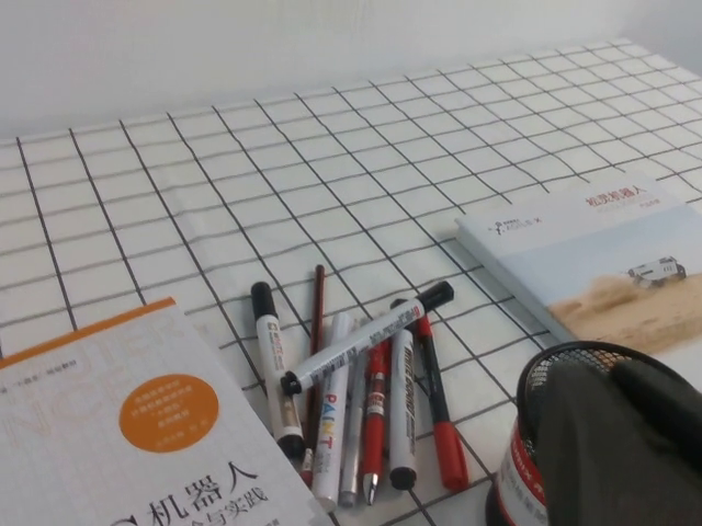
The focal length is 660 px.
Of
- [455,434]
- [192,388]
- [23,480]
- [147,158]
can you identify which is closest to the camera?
[23,480]

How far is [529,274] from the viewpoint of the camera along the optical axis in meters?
0.499

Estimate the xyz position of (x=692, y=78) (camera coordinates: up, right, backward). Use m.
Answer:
(0.244, 0.439, -0.843)

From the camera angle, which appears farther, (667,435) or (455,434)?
(455,434)

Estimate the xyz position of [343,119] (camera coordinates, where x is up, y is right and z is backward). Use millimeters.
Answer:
(161, 0, -703)

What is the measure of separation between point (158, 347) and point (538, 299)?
266mm

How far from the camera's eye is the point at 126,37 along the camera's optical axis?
2.042 ft

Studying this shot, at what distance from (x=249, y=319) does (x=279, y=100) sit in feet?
1.107

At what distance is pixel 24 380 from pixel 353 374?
19.2cm

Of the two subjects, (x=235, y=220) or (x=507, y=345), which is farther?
(x=235, y=220)

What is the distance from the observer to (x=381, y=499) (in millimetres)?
370

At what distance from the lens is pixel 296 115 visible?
2.304ft

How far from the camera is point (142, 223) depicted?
0.547 meters

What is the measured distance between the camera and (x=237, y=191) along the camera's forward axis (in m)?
0.590

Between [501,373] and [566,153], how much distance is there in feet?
1.054

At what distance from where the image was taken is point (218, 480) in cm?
32.3

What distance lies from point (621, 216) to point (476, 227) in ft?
0.433

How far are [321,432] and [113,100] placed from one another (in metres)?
0.434

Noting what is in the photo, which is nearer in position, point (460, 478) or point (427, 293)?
point (460, 478)

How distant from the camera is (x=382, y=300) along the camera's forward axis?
0.493 meters

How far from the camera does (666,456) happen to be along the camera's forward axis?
101mm

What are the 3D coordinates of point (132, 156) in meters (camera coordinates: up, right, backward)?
(0.108, -0.197, -0.623)

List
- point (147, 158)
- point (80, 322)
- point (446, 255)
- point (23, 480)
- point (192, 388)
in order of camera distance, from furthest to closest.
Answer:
point (147, 158)
point (446, 255)
point (80, 322)
point (192, 388)
point (23, 480)
